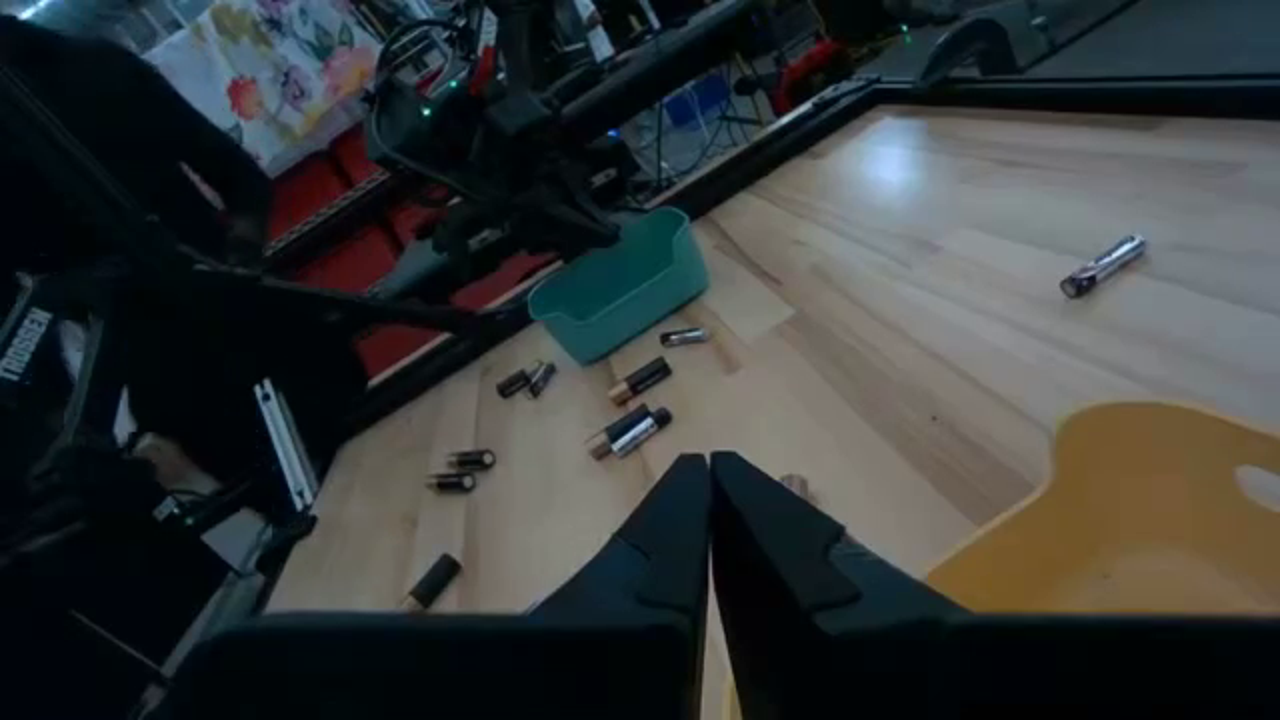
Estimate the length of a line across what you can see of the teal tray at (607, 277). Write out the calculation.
True span ≈ 14.1 cm
Opposite edges: (550, 333), (693, 238)
Apparent span = √((693 - 550)² + (333 - 238)²) = 172 px
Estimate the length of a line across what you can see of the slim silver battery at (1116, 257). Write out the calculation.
True span ≈ 4.7 cm
Opposite edges: (1064, 294), (1145, 238)
Apparent span = √((1145 - 1064)² + (294 - 238)²) = 98 px
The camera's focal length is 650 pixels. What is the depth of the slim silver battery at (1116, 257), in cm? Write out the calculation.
Distance = focal length · true span / apparent span = 650 · 4.7 / 98 = 31.2 cm
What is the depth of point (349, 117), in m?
2.307
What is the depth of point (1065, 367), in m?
0.285
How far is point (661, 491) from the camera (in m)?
0.087
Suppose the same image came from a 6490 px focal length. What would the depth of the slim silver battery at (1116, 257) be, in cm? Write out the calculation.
Distance = focal length · true span / apparent span = 6490 · 4.7 / 98 = 311.3 cm
